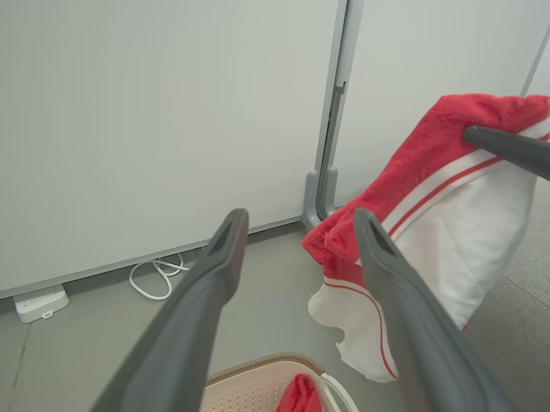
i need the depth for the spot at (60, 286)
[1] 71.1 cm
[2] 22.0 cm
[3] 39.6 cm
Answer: [1]
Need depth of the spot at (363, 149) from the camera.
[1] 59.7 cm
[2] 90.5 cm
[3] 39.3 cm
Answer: [2]
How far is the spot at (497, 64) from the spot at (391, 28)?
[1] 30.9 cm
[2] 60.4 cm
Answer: [2]
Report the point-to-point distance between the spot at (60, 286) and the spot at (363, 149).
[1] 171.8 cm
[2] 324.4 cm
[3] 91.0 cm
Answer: [3]
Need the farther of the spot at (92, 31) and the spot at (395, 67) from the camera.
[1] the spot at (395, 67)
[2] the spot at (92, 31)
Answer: [1]
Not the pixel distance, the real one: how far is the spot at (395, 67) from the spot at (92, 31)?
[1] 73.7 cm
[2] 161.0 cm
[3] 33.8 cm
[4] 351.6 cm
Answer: [1]
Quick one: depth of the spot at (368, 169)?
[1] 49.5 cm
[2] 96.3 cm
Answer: [2]
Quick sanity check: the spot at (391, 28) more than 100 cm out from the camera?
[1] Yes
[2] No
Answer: [2]
